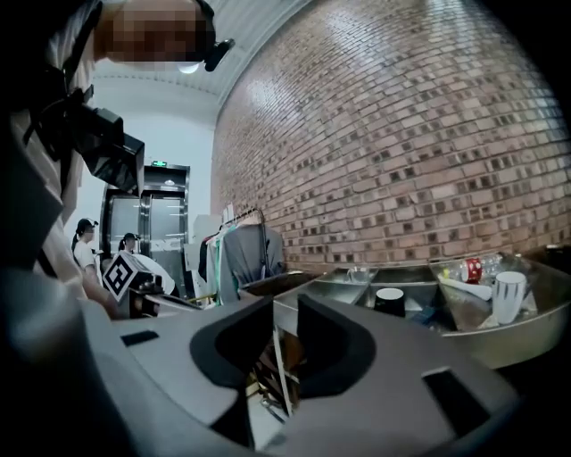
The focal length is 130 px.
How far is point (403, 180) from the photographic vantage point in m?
0.471

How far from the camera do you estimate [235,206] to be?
5.887ft

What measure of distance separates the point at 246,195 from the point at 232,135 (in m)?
1.423

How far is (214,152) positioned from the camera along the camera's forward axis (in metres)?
2.927

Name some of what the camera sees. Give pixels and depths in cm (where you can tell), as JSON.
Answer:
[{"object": "white cup", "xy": [510, 295]}, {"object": "bottle", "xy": [467, 269]}, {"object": "black cup", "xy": [390, 301], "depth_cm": 24.5}]

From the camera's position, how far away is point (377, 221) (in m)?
0.569

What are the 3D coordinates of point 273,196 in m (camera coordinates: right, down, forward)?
(-0.104, -0.257, 1.156)

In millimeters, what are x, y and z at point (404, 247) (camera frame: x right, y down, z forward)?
(532, 97, 479)

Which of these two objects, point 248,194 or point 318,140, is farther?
point 248,194

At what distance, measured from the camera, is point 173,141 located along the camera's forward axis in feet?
8.289

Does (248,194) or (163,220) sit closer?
(248,194)

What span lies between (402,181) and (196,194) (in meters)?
3.609

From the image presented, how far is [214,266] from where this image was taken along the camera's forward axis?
1263 mm

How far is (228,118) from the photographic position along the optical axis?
229.6 cm

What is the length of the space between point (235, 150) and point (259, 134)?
719 mm

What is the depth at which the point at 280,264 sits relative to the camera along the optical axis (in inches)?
40.47

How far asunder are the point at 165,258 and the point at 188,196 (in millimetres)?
1496

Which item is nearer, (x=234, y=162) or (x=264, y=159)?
(x=264, y=159)
